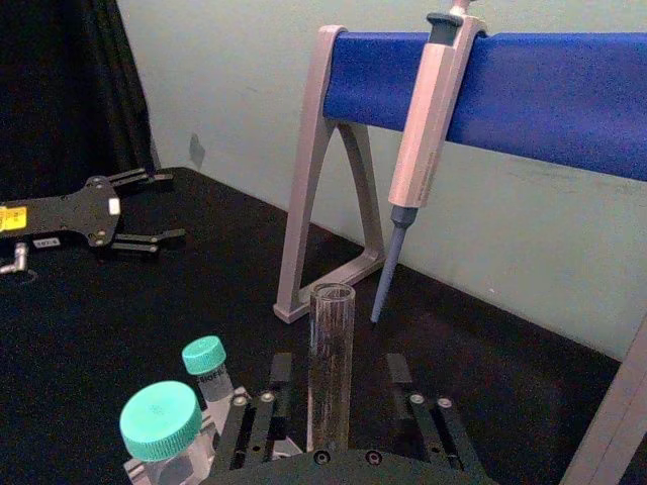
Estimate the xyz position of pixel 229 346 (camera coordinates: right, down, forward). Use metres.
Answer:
(-0.090, 0.102, 0.391)

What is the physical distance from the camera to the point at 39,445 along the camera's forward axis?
0.989 feet

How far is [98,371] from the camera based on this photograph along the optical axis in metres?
0.366

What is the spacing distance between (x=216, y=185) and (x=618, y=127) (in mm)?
658

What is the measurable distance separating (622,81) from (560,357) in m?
0.259

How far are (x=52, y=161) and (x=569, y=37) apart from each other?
3.057ft

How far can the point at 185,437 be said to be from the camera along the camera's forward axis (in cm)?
17.5

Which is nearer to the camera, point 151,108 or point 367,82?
point 367,82

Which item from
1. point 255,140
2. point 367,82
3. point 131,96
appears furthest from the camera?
point 131,96

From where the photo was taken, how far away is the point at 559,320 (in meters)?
0.392

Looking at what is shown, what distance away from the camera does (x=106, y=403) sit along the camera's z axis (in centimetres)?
33.4

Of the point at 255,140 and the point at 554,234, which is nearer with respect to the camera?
the point at 554,234

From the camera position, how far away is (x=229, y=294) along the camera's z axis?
46.4cm

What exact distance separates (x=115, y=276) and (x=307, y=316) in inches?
10.33

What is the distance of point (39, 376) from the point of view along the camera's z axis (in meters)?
0.362

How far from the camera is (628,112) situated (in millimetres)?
199

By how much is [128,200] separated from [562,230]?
680mm

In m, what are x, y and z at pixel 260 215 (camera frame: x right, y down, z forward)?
(-0.098, -0.044, 0.643)

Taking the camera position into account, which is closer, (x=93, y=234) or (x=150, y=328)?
(x=93, y=234)

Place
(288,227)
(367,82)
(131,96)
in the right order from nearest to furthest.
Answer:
(367,82), (288,227), (131,96)

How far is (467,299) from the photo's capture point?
441 mm

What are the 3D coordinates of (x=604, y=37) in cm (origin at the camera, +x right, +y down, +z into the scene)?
(14.6, -10.6, 20.4)

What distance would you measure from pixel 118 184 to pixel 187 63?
0.420 m
